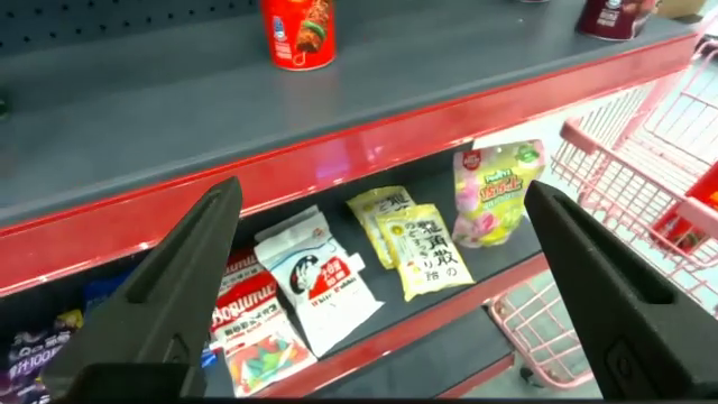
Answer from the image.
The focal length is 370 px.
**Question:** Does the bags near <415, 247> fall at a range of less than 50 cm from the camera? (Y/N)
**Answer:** N.

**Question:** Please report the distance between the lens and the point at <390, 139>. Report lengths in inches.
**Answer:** 11.6 in.

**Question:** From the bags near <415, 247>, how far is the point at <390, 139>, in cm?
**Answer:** 42.1 cm.

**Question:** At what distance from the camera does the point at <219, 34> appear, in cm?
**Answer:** 43.1 cm.

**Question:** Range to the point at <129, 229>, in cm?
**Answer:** 24.1 cm.

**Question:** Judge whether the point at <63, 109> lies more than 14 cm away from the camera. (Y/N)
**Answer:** Y.

